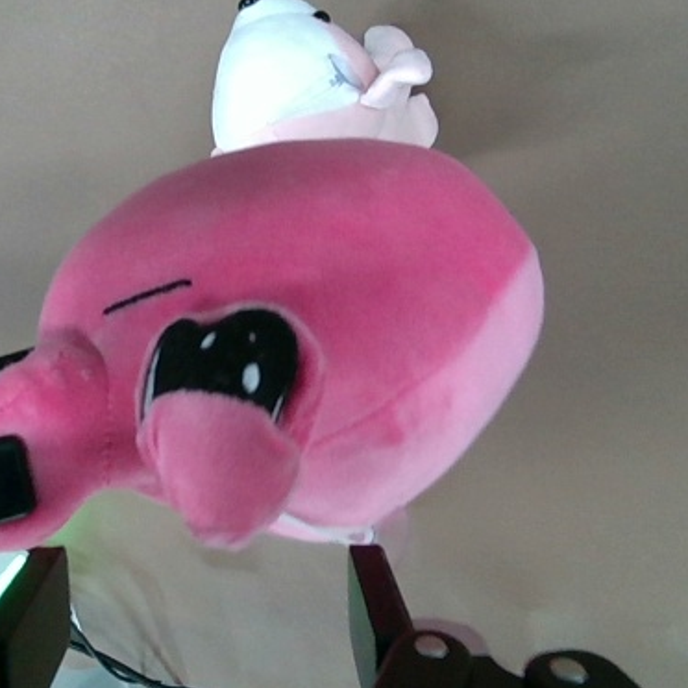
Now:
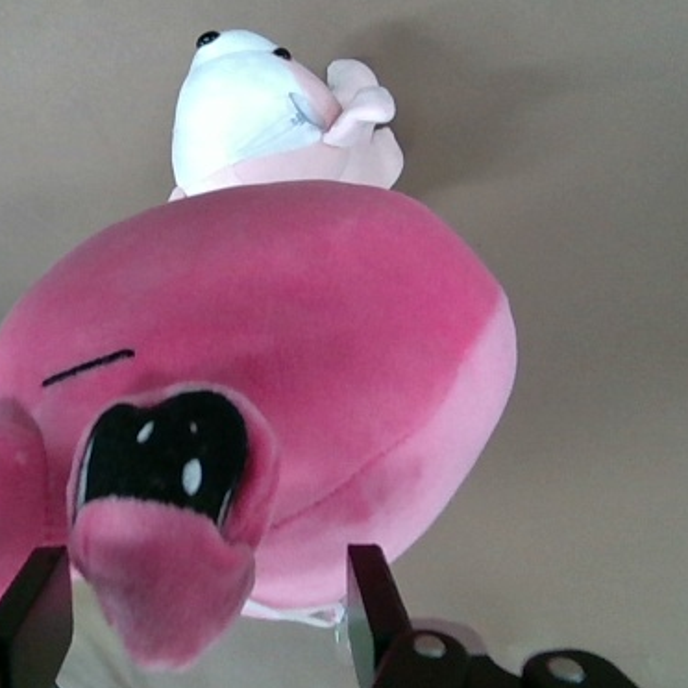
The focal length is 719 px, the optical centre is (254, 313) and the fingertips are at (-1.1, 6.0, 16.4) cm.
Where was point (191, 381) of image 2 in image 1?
[248, 301]
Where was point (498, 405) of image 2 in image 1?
[525, 349]
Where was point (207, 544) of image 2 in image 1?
[264, 433]
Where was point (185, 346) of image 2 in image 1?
[240, 277]
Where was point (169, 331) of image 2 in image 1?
[224, 264]
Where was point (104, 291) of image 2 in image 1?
[163, 228]
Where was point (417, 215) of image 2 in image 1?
[453, 170]
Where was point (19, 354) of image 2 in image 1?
[81, 286]
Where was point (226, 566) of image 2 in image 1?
[280, 454]
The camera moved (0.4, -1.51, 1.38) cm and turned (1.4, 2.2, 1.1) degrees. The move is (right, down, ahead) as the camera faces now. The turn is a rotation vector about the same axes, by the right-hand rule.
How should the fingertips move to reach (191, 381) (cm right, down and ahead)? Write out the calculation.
In image 1: (248, 301)
Lens distortion: small
Corrected for the turn = (248, 301) rotated by (-1.4, -2.2, -1.1) degrees = (220, 319)
Disparity in y = 319 - 381 = -62 px
Pixels from centre = 319 - 313 = 6 px
Depth = (focal length · move down - pixels from centre · move ahead) / disparity = (719 · (-1.51) - 6 · 1.38) / (-62) = (-1085.69 - 8.28) / (-62) = -1093.97 / (-62) = 17.6 cm
Right of the camera = (x - centre x) · depth / focal length = (191 - 254) · 17.6 / 719 = -1.5 cm
Down from the camera = (y - centre y) · depth / focal length = (381 - 313) · 17.6 / 719 = 1.7 cm
From the fingertips = (right, down, depth) - fingertips = (-1.5, 1.7, 17.6) - (-1.1, 6.0, 16.4) = (-0.4, -4.3, 1.2) cm
Between the fingers? no
